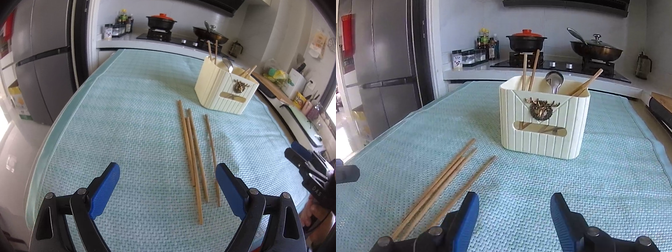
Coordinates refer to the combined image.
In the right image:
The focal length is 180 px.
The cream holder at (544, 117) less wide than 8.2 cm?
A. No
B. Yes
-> A
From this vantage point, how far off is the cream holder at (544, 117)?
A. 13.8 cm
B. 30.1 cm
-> B
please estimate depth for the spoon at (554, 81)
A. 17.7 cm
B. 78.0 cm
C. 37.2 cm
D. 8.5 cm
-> C
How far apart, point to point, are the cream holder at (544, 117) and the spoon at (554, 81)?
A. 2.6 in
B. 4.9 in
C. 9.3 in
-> B
